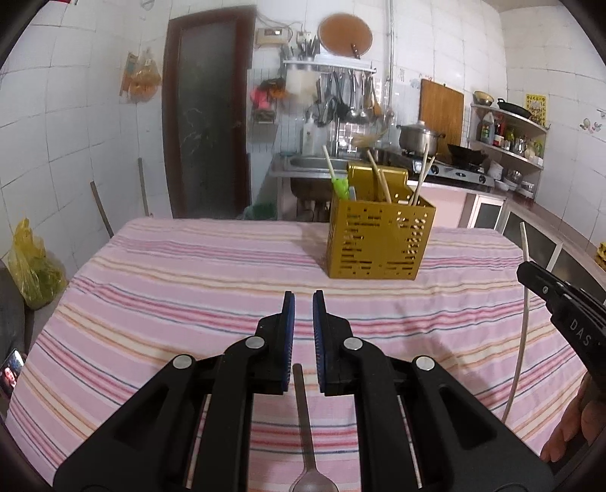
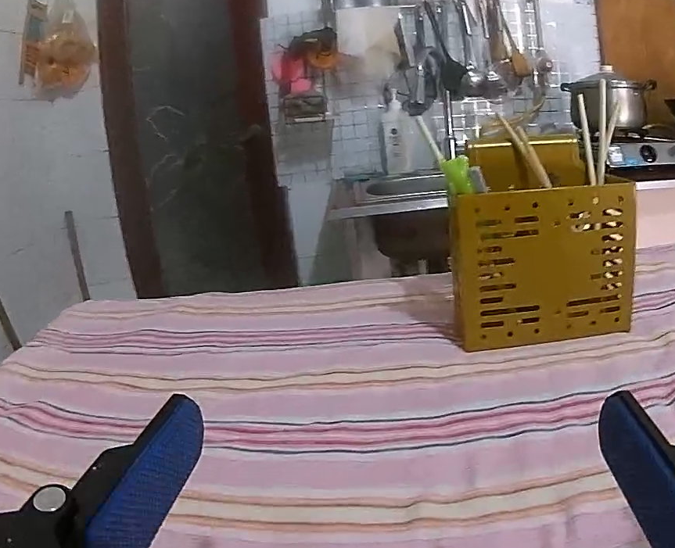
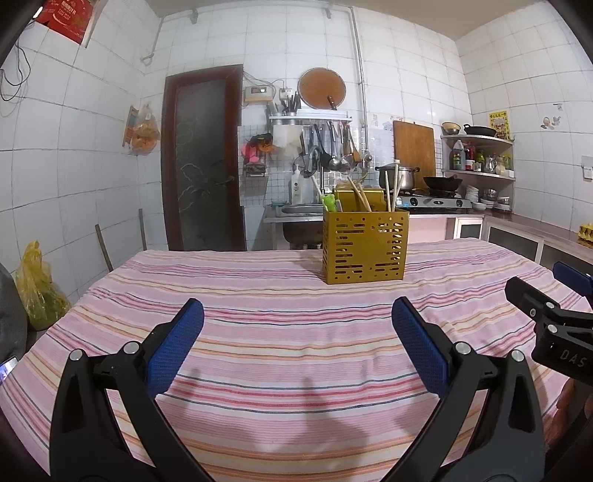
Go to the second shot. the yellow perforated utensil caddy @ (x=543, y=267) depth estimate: 35.7 cm
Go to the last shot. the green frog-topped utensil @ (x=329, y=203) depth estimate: 36.8 cm
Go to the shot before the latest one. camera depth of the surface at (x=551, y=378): 31.7 cm
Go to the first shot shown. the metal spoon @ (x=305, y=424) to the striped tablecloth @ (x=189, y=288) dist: 24.7 cm
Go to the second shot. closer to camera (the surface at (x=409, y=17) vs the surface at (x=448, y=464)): the surface at (x=448, y=464)
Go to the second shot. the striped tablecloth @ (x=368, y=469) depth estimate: 26.2 cm
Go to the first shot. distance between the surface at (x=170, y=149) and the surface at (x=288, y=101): 90.7 cm
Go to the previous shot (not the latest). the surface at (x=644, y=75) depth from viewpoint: 146.2 cm
